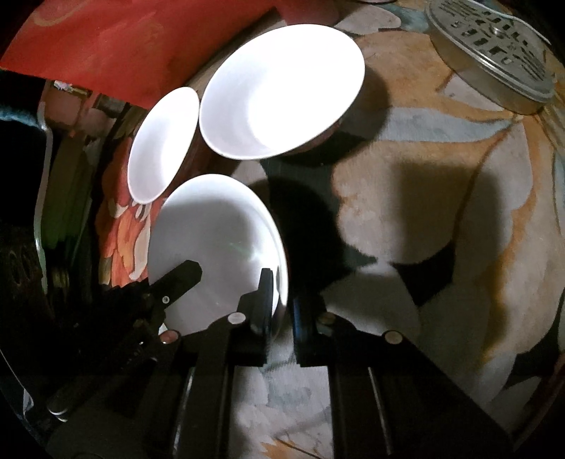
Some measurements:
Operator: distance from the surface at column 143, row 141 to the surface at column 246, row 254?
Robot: 16.7 cm
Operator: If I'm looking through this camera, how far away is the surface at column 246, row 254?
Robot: 14.1 cm
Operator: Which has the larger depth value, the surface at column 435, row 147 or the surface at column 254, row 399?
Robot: The surface at column 254, row 399
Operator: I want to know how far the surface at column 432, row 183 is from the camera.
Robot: 11.1 cm
